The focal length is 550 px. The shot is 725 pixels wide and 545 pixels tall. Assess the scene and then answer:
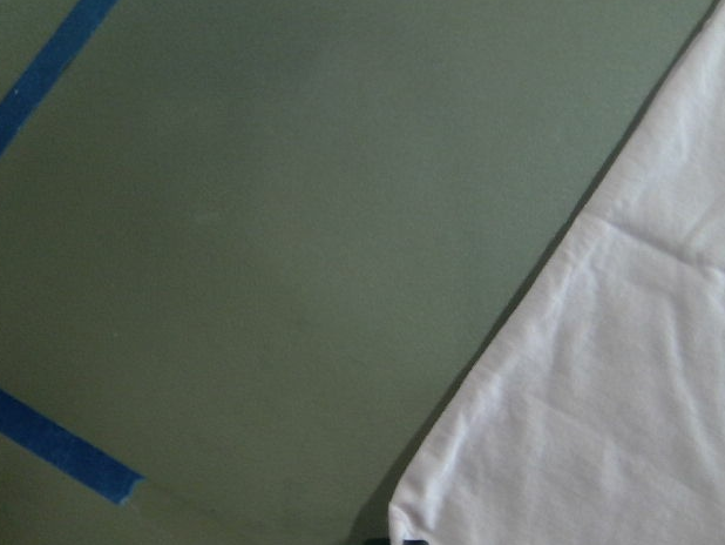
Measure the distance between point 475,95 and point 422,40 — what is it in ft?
0.083

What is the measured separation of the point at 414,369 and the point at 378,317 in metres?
0.019

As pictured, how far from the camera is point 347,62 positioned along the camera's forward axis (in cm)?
17.7

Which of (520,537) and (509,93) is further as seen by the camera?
(509,93)

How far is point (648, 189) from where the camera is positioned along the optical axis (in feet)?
0.582

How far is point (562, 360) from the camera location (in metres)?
0.167

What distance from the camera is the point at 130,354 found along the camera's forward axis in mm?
160

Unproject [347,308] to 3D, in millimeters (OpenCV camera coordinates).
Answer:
(-4, 11, 166)

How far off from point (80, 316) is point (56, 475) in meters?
0.045

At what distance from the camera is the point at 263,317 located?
16.4 cm

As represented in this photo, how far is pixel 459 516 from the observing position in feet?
0.517

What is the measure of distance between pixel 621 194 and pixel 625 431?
0.074m

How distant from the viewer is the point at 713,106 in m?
0.184

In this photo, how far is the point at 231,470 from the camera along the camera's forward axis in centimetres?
15.7

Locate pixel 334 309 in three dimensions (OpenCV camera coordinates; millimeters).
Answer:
(-8, 11, 166)

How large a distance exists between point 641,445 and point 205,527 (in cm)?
13.1

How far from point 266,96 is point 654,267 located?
0.134 meters

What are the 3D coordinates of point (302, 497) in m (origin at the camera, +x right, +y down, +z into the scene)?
(-0.018, 0.065, 0.157)

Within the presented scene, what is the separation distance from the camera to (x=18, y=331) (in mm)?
158
